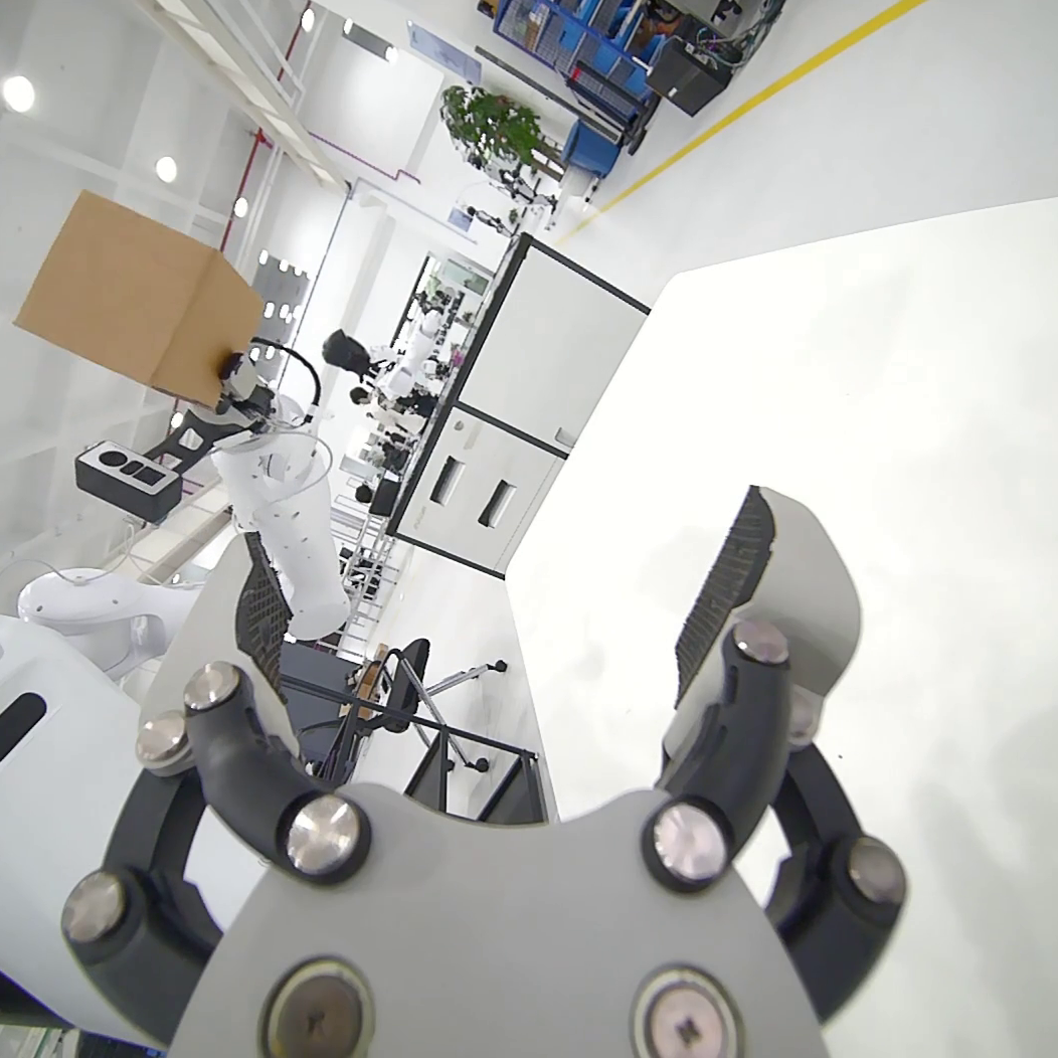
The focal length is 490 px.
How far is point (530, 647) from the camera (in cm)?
67.5
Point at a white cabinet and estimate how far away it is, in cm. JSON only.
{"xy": [486, 471], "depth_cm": 111.0}
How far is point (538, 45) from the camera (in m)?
3.364
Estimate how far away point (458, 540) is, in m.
1.181
